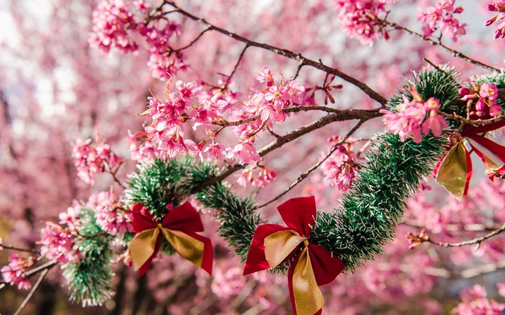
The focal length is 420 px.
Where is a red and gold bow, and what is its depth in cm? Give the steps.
Position in the image: (297, 249)
Endpoints: (277, 207), (317, 313)
Size in pixels = sqrt((317 - 277)^2 + (313 - 207)^2) = 113 px
True size: about 12.4 cm
Depth = focal length * true size / size in pixels = 420 * 12.4 / 113 = 46.1 cm
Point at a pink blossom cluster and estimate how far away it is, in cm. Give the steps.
Position in the image: (213, 114)
Endpoints: (145, 129), (303, 101)
Size in pixels = sqrt((303 - 145)^2 + (129 - 101)^2) = 160 px
True size: about 16.4 cm
Depth = focal length * true size / size in pixels = 420 * 16.4 / 160 = 43.0 cm
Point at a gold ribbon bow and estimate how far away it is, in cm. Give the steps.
Position in the image: (174, 239)
Endpoints: (129, 245), (203, 246)
Size in pixels = sqrt((203 - 129)^2 + (246 - 245)^2) = 74 px
True size: about 9.0 cm
Depth = focal length * true size / size in pixels = 420 * 9.0 / 74 = 51.1 cm
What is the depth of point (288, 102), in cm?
43.6
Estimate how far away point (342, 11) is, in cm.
63.8
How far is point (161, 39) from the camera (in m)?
0.67
